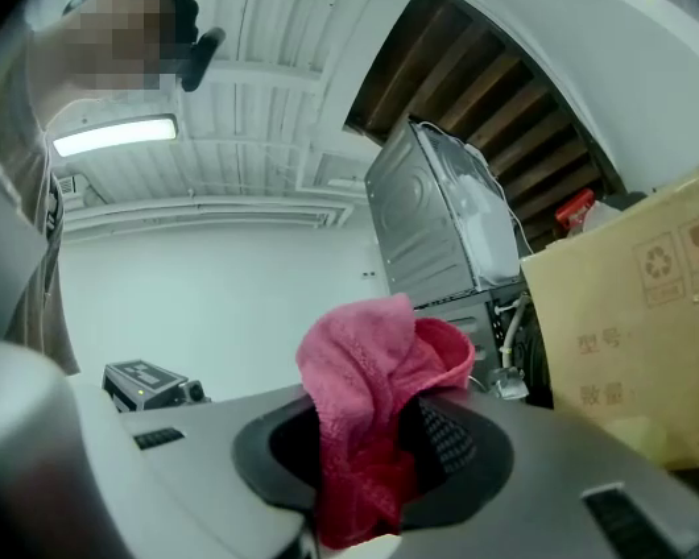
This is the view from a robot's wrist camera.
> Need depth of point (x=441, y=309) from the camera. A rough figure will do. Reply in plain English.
Looks like 67 cm.
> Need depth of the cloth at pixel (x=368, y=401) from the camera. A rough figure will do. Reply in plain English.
Looks like 8 cm.
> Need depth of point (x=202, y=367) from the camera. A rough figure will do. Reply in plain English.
Looks like 171 cm.
